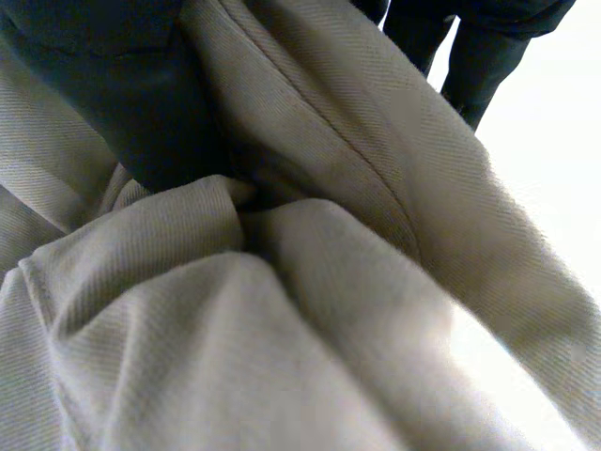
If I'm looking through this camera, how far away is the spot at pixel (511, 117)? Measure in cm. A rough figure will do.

69 centimetres

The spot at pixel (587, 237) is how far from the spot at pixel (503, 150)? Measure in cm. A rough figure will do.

19 centimetres

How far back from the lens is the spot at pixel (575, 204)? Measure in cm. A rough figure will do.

61 centimetres

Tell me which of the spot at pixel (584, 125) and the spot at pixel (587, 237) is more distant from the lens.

the spot at pixel (584, 125)

